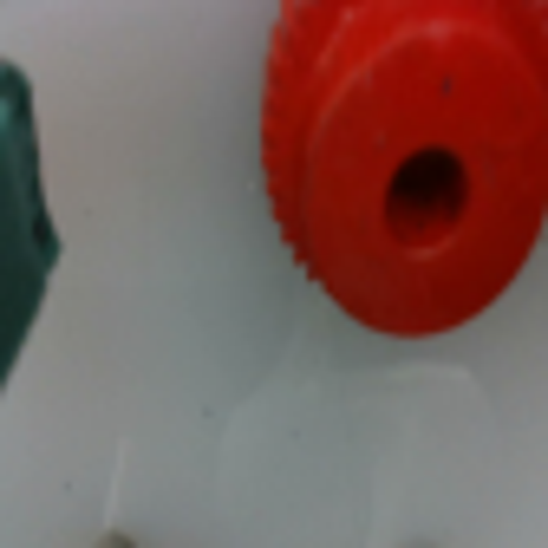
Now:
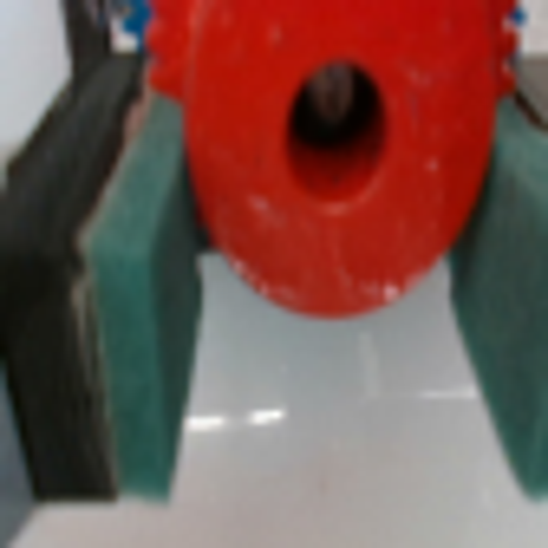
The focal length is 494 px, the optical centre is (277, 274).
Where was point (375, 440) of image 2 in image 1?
out of view
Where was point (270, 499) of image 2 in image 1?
out of view
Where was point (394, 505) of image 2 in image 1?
out of view
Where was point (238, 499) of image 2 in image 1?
out of view
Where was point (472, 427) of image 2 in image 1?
out of view
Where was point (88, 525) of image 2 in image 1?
out of view
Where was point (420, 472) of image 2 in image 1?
out of view
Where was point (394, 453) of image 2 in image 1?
out of view
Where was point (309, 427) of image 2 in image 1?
out of view
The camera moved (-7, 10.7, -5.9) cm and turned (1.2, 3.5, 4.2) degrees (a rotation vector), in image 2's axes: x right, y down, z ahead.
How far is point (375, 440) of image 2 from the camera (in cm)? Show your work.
In image 1: out of view, so can't triangulate
Depth by eye ≈ 33.3 cm
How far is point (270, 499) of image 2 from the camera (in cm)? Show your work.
In image 1: out of view, so can't triangulate
Depth by eye ≈ 34.2 cm
